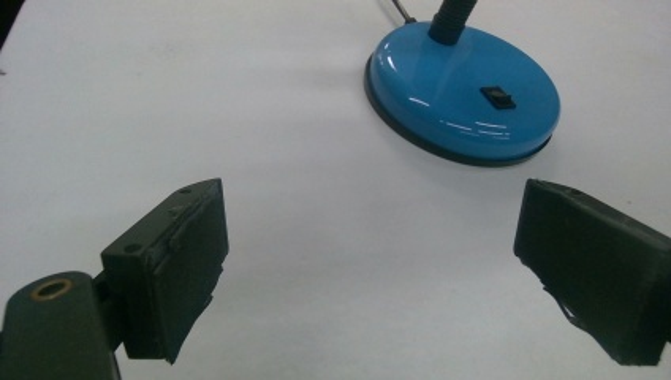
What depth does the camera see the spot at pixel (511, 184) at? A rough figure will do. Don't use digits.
twenty-two centimetres
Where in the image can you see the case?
case not found
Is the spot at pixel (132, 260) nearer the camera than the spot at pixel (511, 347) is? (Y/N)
Y
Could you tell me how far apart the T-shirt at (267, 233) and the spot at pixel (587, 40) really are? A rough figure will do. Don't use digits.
not in the image
